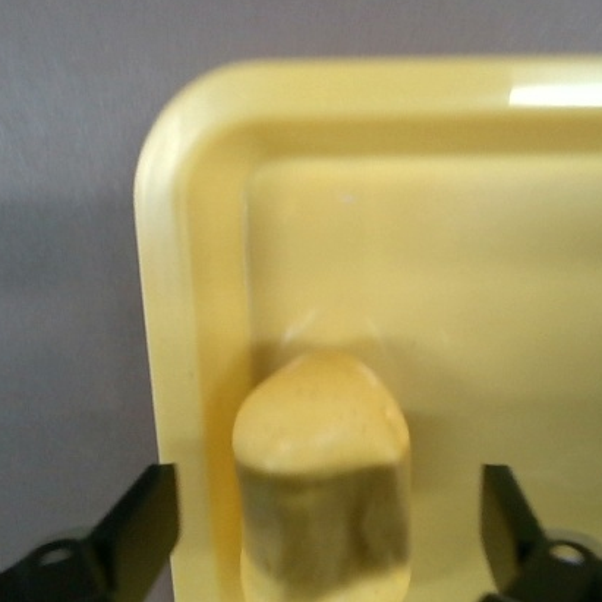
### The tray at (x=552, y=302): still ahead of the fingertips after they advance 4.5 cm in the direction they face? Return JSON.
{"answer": false}

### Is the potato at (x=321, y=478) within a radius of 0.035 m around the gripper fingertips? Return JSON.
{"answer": true}

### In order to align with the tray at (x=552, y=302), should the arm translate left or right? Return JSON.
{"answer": "right"}

